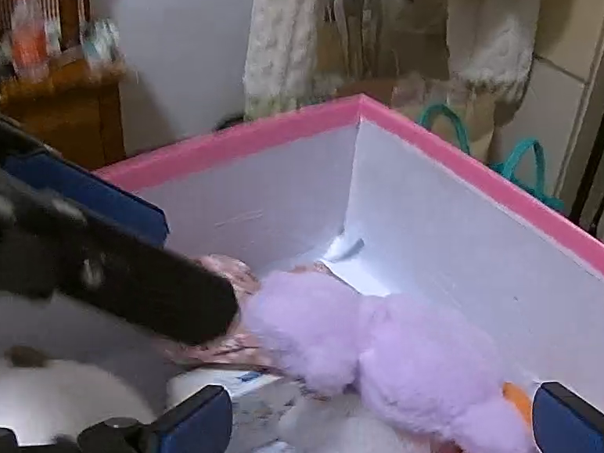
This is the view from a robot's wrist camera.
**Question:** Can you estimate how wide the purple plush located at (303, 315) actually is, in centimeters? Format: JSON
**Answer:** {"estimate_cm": 4}

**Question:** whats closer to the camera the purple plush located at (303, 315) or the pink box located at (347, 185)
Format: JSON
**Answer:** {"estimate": "purple plush"}

